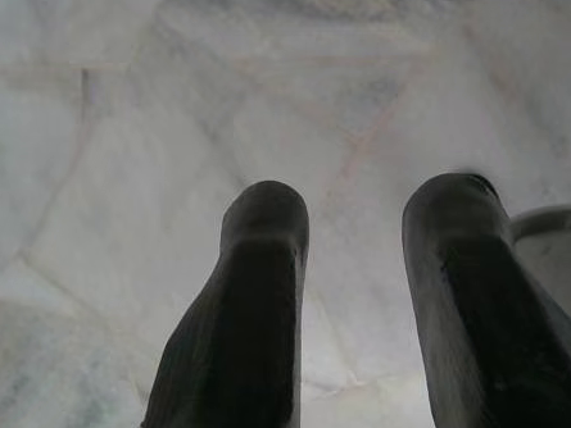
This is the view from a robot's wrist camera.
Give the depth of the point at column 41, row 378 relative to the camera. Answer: Estimated at 724 mm.
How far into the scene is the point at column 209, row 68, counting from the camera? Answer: It's roughly 620 mm from the lens.
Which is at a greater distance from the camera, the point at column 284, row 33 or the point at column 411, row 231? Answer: Farther: the point at column 284, row 33
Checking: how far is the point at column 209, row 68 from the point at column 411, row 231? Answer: Around 566 mm, point to point.
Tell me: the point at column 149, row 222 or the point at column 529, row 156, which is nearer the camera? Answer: The nearer one is the point at column 529, row 156.
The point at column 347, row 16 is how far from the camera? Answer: Looks like 575 mm.
